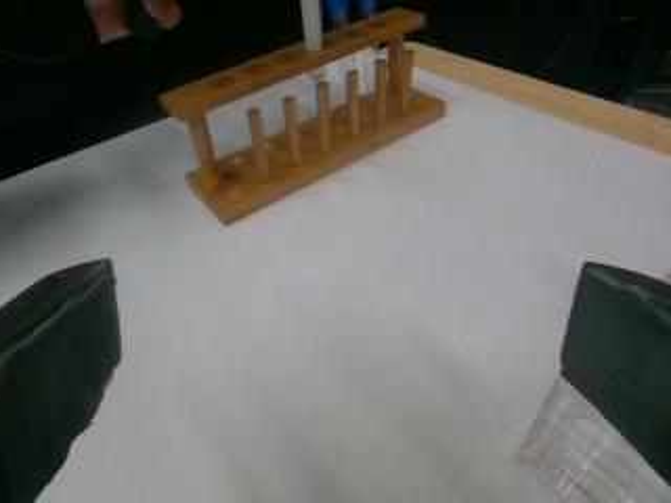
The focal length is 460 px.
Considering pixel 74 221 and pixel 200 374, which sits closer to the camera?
pixel 200 374

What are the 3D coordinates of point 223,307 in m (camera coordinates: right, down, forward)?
(-0.071, 0.035, 0.284)

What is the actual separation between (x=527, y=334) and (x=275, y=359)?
14.0cm

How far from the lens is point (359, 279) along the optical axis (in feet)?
0.973

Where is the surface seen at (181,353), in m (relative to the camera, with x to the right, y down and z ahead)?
(-0.090, 0.060, 0.260)

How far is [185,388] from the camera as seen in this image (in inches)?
9.58

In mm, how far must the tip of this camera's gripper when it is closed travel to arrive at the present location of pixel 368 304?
172

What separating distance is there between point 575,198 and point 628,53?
1.440m

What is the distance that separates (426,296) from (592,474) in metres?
0.121

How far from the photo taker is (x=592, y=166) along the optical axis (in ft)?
1.221

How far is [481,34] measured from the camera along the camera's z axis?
144.1 cm

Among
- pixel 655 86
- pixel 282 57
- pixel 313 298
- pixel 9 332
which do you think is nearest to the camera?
pixel 9 332

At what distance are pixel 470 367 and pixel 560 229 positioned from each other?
133mm

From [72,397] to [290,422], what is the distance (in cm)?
17.3

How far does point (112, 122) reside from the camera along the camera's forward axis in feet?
1.576

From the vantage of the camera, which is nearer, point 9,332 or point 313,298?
point 9,332

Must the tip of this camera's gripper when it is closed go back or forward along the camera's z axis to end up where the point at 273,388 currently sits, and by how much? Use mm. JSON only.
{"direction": "forward", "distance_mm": 129}

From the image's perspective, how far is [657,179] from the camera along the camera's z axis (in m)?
0.356

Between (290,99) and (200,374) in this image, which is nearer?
(200,374)

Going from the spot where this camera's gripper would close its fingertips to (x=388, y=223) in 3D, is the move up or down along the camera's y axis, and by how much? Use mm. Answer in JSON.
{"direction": "up", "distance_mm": 27}

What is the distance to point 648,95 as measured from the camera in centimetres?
171.4

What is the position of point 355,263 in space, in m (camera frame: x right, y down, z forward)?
(0.012, 0.008, 0.308)

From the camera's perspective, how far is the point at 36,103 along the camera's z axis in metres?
0.322

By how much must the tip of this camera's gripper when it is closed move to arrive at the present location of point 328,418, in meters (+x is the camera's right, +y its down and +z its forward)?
(-0.002, 0.077, 0.116)

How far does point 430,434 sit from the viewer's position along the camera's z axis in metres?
0.222

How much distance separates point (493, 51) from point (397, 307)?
4.656 ft

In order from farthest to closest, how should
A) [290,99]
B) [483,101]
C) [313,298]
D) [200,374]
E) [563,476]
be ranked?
[483,101] → [290,99] → [313,298] → [200,374] → [563,476]
